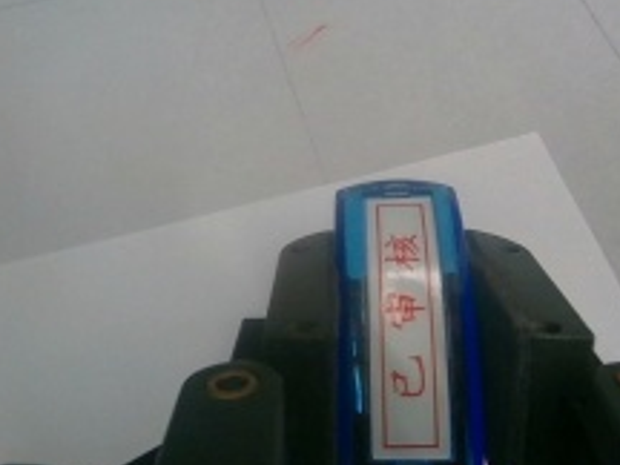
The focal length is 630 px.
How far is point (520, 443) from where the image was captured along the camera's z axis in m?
0.07

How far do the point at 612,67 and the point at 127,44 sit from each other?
0.14 metres

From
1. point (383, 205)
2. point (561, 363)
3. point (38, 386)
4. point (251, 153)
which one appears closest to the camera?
point (561, 363)

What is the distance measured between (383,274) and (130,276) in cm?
8.1

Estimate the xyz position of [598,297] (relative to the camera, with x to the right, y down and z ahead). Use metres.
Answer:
(0.067, 0.015, 0.141)

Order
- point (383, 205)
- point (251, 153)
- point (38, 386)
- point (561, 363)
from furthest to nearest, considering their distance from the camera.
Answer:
point (251, 153), point (38, 386), point (383, 205), point (561, 363)

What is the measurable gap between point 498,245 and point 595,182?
75 mm

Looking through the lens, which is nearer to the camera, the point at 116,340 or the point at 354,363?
the point at 354,363

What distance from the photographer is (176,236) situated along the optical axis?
15.5 cm

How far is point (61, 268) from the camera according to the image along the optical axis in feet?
0.50

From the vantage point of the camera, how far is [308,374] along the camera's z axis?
0.248 feet

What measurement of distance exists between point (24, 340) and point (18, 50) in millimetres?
90

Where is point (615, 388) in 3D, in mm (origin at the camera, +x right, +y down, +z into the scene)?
(34, 17, 67)

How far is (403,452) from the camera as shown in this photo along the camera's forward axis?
8.2 cm

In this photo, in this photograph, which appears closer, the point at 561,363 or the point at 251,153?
the point at 561,363

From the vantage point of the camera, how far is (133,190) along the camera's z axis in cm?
16.2

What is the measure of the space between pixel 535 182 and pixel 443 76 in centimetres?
4.1

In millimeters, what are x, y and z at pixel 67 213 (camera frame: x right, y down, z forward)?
(-61, -5, 161)

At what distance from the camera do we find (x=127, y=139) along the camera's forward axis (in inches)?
6.70

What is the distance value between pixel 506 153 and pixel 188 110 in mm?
86

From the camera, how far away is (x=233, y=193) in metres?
0.16

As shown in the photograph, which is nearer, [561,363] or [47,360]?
[561,363]

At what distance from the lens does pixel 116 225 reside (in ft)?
0.52
